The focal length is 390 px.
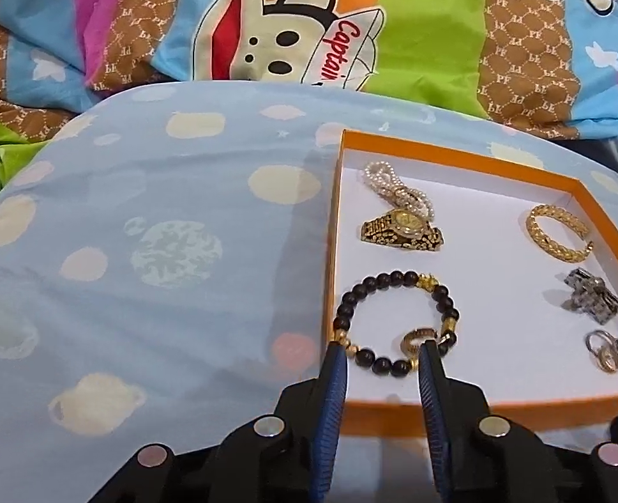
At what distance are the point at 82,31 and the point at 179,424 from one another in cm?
50.9

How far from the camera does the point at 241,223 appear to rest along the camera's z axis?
22.7 cm

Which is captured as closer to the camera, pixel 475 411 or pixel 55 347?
pixel 475 411

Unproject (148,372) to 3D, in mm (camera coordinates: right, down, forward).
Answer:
(-70, 50, 152)

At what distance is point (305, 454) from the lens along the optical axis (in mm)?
74

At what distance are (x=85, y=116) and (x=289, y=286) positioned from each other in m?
0.29

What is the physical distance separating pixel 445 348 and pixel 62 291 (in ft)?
0.64

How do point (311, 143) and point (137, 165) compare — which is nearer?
point (137, 165)

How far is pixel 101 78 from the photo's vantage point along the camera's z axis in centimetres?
40.8

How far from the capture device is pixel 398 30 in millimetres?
399

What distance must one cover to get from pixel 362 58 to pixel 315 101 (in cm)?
10.7

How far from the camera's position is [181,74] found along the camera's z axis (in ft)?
1.32

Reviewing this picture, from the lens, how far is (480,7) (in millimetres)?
396

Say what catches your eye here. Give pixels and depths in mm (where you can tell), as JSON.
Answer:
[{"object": "gold bangle", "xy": [560, 228]}, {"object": "shallow orange tray", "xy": [516, 401]}, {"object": "gold watch", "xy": [404, 228], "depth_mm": 220}, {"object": "small gold ring", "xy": [418, 340]}, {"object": "pearl strand", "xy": [391, 190]}]

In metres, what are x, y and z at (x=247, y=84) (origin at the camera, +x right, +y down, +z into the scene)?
(-0.070, -0.172, 0.382)

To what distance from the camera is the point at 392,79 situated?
0.40 meters

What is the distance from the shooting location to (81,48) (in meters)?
0.41

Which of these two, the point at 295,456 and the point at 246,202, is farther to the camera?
the point at 246,202
